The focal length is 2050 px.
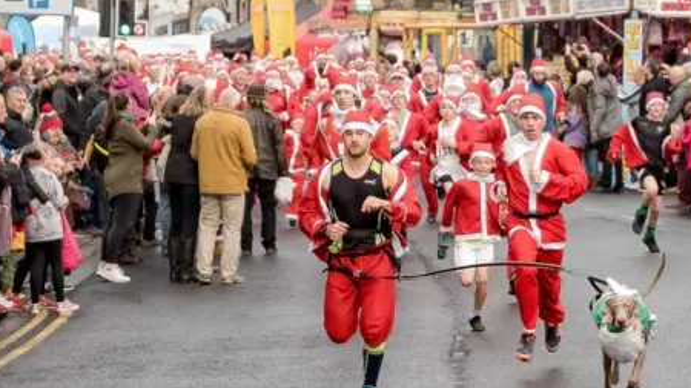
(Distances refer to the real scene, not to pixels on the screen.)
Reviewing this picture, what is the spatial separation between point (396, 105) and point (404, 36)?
22.3m

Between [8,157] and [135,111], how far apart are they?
20.2 ft

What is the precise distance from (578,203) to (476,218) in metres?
12.6

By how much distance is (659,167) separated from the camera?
21813 millimetres

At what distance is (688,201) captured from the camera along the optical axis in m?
27.9

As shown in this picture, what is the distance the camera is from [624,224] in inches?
976

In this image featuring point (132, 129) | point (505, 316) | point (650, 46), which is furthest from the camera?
point (650, 46)

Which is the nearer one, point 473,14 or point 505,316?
point 505,316

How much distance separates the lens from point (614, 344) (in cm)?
1118

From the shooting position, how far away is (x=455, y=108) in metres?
22.6

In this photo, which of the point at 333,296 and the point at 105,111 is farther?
the point at 105,111

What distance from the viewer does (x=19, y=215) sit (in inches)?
638

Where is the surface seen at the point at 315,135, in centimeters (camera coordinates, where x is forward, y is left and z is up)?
(2261, 33, 64)

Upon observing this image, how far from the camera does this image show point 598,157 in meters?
31.5

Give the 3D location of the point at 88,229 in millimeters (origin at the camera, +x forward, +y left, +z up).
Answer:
(23598, 2953, -405)

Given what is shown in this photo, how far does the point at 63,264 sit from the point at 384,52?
31110mm

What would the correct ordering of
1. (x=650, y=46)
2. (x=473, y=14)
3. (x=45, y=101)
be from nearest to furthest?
(x=45, y=101)
(x=650, y=46)
(x=473, y=14)

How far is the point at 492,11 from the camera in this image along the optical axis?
131ft

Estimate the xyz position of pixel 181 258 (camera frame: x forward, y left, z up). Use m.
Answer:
(19.21, 1.53, -0.60)

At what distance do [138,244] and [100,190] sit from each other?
73cm

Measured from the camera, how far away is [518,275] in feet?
44.6

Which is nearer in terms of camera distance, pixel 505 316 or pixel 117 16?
pixel 505 316

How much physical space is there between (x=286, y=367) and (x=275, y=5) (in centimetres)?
3450
